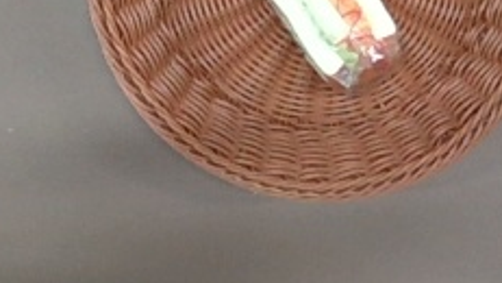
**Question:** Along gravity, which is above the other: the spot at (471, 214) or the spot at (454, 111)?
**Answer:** spot at (454, 111)

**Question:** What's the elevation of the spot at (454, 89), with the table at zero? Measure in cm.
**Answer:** 2.6

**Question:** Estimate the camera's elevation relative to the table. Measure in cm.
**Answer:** 58.6

